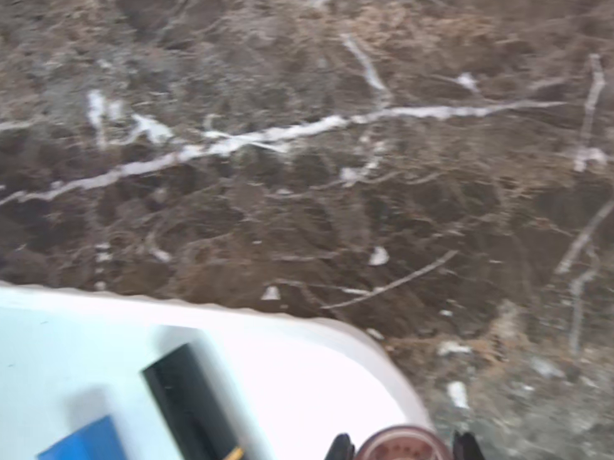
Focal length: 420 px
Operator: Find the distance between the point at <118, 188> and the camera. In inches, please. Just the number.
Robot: 8.8
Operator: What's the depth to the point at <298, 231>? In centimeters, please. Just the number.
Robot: 20.5
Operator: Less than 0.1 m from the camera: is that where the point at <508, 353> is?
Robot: No
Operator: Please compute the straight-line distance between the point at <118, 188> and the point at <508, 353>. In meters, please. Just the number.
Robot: 0.196
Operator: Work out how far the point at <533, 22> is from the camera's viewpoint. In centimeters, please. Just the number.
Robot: 18.1
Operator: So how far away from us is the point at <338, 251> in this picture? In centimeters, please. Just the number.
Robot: 20.1
